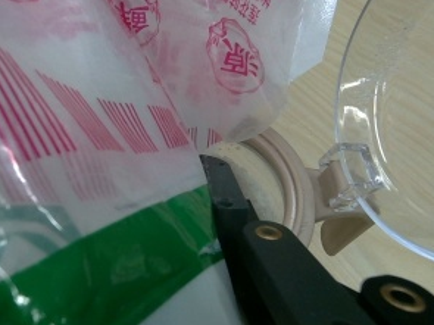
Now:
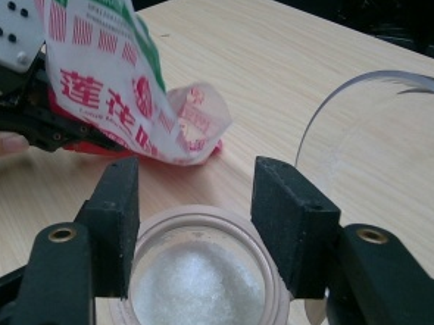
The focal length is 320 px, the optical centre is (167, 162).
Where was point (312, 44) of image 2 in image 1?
out of view
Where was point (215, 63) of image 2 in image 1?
out of view
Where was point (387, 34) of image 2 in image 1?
out of view
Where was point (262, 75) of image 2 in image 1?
out of view
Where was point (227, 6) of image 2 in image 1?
out of view
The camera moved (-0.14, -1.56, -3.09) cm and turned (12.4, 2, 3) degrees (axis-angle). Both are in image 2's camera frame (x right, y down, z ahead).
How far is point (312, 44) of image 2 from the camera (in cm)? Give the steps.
In image 1: out of view, so can't triangulate
Depth ≈ 44.4 cm
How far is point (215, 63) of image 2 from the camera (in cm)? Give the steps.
In image 1: out of view, so can't triangulate
Depth ≈ 42.7 cm
